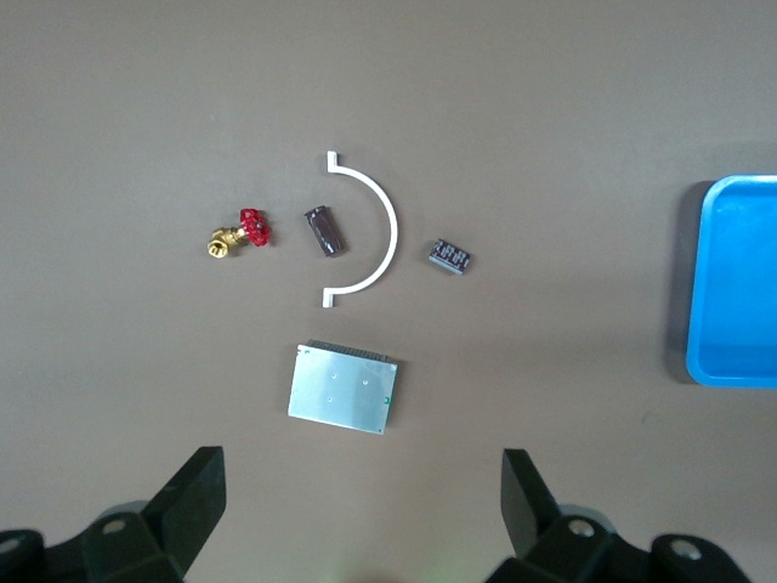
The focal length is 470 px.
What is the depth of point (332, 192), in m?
0.614
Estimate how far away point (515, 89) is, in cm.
58.4
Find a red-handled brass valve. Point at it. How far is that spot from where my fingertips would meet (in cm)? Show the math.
Where the fingertips would meet: at (362, 474), depth ≈ 16.4 cm
Red-handled brass valve: at (255, 230), depth ≈ 58.5 cm
Ahead = object depth − fingertip depth = 58.5 − 16.4 = 42.1 cm
Right of the fingertips ≈ -16.0 cm
Down from the fingertips ≈ -14.5 cm
Distance = √(ahead² + right² + down²) = √(42.1² + (-16.0)² + (-14.5)²) = 47.3 cm
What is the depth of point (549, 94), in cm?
58.3
